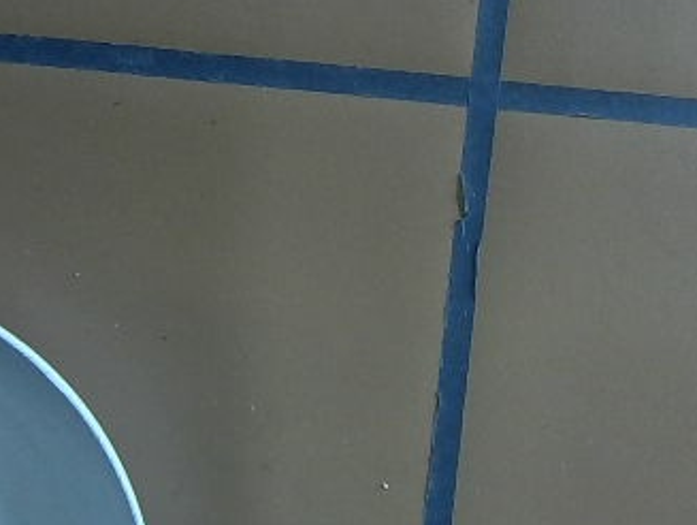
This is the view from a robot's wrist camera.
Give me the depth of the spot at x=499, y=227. 346 millimeters
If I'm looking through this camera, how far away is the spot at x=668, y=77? 339 millimeters
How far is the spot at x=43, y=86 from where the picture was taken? 339 millimeters
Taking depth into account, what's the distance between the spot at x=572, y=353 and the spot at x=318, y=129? 119 millimeters
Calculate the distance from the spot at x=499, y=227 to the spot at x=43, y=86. 167 millimeters
